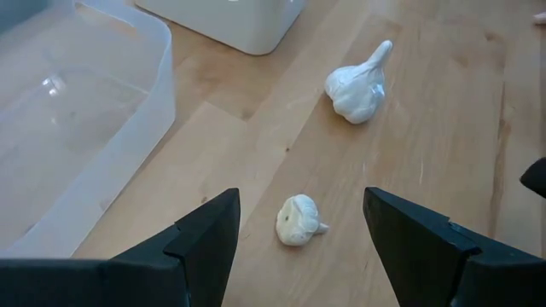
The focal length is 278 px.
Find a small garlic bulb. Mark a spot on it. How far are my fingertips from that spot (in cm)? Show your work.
Where the fingertips would meet: at (300, 204), depth ≈ 11.0 cm
Small garlic bulb: at (297, 219), depth ≈ 19.3 cm
Ahead = object depth − fingertip depth = 19.3 − 11.0 = 8.3 cm
Right of the fingertips ≈ 0.6 cm
Down from the fingertips ≈ 2.5 cm
Straight-line distance = √(ahead² + right² + down²) = √(8.3² + 0.6² + 2.5²) = 8.7 cm
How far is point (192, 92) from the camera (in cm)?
26.5
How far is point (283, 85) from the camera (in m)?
0.29
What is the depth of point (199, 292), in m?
0.07
